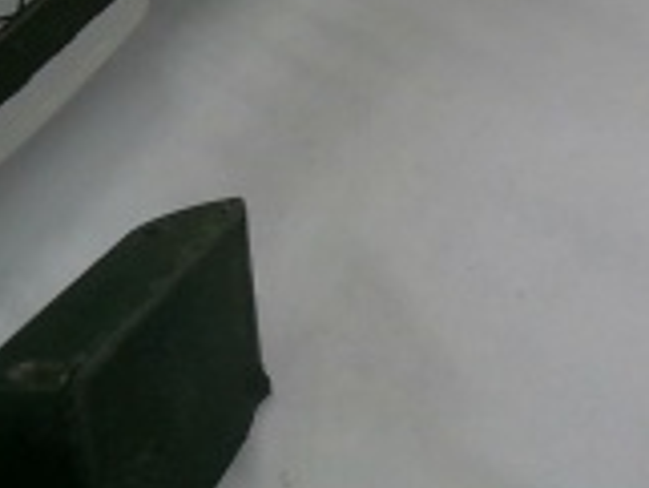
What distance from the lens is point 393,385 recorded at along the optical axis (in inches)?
4.10

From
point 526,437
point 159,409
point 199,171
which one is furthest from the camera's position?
point 199,171

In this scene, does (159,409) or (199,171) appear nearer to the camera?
(159,409)

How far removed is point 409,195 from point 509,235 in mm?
14

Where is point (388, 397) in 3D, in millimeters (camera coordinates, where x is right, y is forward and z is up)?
(8, 104, -18)

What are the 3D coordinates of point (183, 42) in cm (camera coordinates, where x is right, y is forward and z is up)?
(-2.0, 13.4, 3.0)

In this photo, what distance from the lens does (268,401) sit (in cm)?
10.7

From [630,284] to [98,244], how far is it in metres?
0.07

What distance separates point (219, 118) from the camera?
126 millimetres

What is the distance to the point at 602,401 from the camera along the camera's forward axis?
0.10 metres

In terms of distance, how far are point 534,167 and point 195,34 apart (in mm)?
54

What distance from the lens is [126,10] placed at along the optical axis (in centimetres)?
13.8

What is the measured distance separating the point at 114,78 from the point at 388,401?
63 millimetres

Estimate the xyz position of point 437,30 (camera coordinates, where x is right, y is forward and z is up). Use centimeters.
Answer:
(1.6, 12.6, 3.1)

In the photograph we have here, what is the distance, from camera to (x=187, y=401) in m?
0.08

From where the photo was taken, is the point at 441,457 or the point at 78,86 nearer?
the point at 441,457

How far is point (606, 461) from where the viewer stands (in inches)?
3.74

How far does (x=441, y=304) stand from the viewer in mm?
107

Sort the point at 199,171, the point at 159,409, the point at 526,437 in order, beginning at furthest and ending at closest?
1. the point at 199,171
2. the point at 526,437
3. the point at 159,409

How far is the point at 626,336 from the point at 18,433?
0.216 feet

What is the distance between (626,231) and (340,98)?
0.144ft

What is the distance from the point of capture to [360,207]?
116 millimetres

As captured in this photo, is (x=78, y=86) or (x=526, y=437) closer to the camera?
(x=526, y=437)
